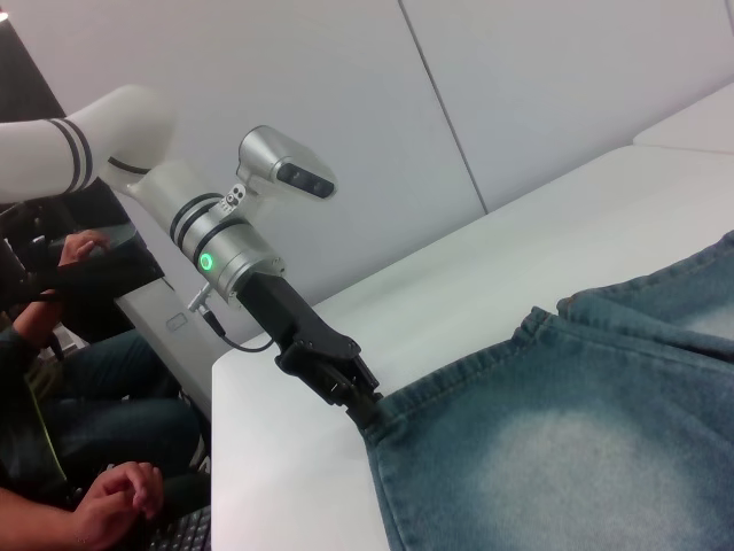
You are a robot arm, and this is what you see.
distance from camera to the point at [393, 413]?
[A] 2284 mm
[B] 866 mm
[C] 533 mm
[D] 1406 mm

[C]

From where this photo was taken, how far away is the shorts at [574, 458]?
[A] 407 mm
[B] 283 mm
[C] 196 mm

[A]

The point at [233, 336] is how far from the shorts at [574, 458]?
[A] 257 mm
[B] 53 mm
[C] 117 mm
[D] 566 mm

[D]

does the point at [701, 496] sit closer to the lens than the point at [232, 356] does
[A] No
[B] Yes

[B]

Order the point at [233, 336] and the point at [452, 462] by distance to the camera: which is closest?
[A] the point at [233, 336]
[B] the point at [452, 462]

[B]

What's the length of the vector from the point at [393, 413] to the point at [232, 356]?
[A] 373 mm
[B] 222 mm

[A]

